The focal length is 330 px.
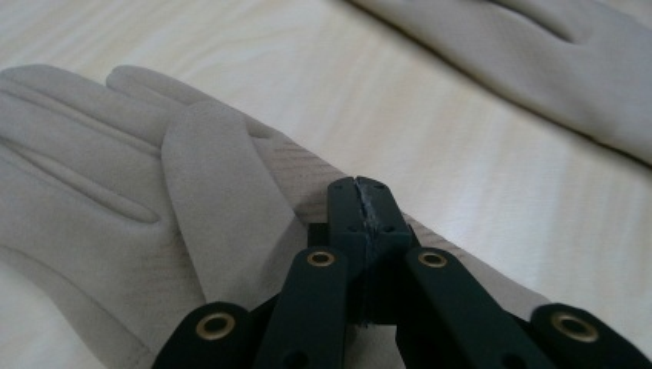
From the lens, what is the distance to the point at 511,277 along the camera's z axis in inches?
4.67

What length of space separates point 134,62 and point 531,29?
0.17 metres

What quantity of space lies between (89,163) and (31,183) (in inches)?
0.56

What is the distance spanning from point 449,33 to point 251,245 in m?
0.13

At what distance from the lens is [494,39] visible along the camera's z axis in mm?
150

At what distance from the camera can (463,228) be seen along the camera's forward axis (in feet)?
0.41

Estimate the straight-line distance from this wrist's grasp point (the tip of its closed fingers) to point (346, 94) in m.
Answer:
0.05

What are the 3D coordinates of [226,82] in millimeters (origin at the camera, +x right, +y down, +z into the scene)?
(-40, -41, 132)

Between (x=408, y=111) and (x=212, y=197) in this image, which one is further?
(x=408, y=111)

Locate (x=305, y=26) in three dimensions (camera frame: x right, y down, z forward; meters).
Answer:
(-0.009, -0.071, 0.150)

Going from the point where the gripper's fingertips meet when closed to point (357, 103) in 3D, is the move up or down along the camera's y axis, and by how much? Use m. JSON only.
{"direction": "up", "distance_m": 0.041}

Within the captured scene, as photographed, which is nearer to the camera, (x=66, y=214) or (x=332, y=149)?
(x=66, y=214)

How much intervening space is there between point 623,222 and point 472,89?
0.08 meters

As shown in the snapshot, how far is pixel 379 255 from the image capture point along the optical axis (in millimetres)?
78

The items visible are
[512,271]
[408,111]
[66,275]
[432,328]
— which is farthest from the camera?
[408,111]

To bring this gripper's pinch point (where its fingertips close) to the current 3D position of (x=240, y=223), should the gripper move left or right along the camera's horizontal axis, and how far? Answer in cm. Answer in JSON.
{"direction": "left", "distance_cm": 3.3}

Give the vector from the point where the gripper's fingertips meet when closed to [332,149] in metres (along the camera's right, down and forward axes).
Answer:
(-0.007, -0.021, 0.014)

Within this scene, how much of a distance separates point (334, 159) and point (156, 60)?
0.08 meters

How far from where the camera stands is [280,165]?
0.10 metres

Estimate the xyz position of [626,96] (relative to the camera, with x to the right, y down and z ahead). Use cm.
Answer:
(13.2, -3.9, 14.6)

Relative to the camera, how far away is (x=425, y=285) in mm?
63

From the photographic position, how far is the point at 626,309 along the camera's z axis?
0.396ft

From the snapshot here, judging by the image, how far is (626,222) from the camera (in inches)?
5.31

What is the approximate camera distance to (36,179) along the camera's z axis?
0.09m

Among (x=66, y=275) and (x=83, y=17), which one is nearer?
(x=66, y=275)

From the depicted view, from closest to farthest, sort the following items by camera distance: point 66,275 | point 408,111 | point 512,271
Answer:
point 66,275 → point 512,271 → point 408,111

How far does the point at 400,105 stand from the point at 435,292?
0.10m
